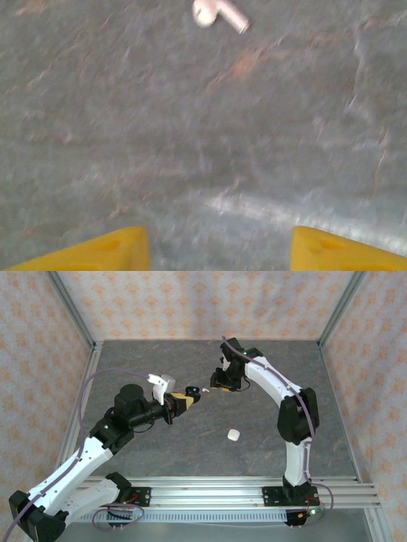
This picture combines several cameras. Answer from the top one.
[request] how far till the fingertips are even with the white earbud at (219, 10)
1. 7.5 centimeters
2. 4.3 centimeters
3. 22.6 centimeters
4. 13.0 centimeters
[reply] 4
